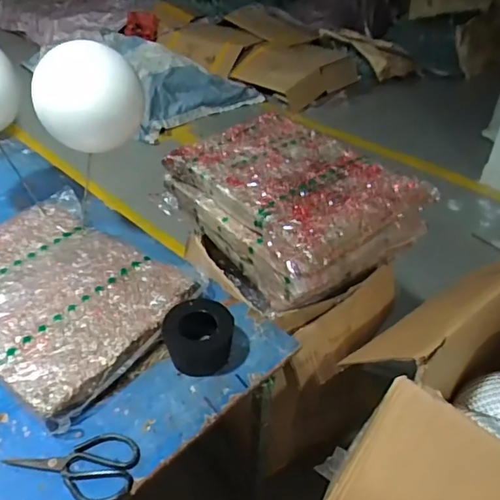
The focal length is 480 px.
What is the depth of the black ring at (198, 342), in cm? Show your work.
Edges: (198, 297), (198, 376)
Real span ~ 13.3 cm
Apparent span = 376 - 297 = 79 px
Distance = focal length * real span / apparent span = 480 * 13.3 / 79 = 80.8 cm
